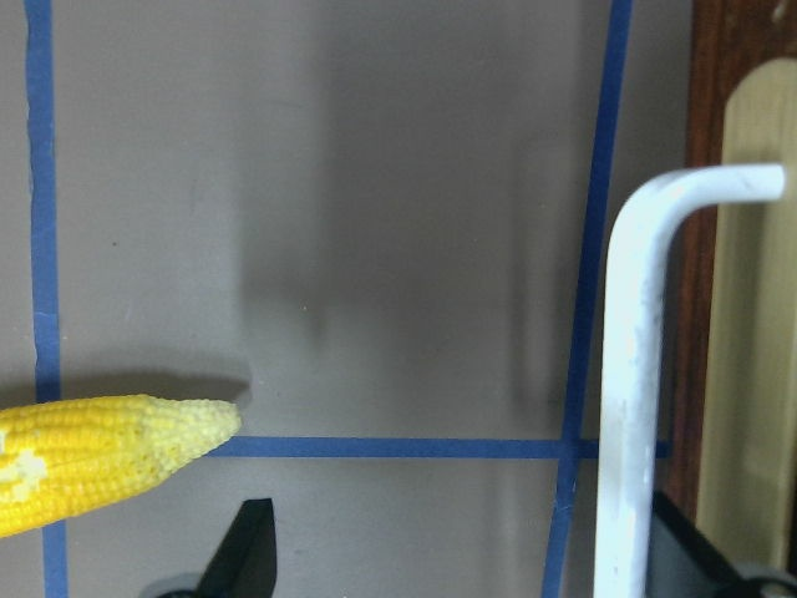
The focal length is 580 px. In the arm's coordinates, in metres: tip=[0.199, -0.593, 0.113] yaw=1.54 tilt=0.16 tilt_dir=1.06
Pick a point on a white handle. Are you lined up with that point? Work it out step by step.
White handle: pixel (628, 400)
Spot straight below the gripper: (393, 378)
Gap right in the image ≈ 0.047 m
Gap up in the image ≈ 0.031 m (as if seen from straight overhead; perspective puts the point's pixel below the landing spot)
Image right, in the arm's axes = (cos(yaw), sin(yaw)) = (cos(1.54), sin(1.54)) = (0.031, 1.000)
Image up, in the arm's axes = (-sin(yaw), cos(yaw)) = (-1.000, 0.031)
Move = gap right · image right + gap up · image up = 0.047 · (0.031, 1.000) + 0.031 · (-1.000, 0.031) = (-0.030, 0.048) m
New position = tip + move = (0.199, -0.593) + (-0.030, 0.048) = (0.169, -0.545) m
Distance to move = √((-0.030)² + 0.048²) = 0.057 m
Lined up (within 0.02 m)? 0.057 ≥ 0.02, so no
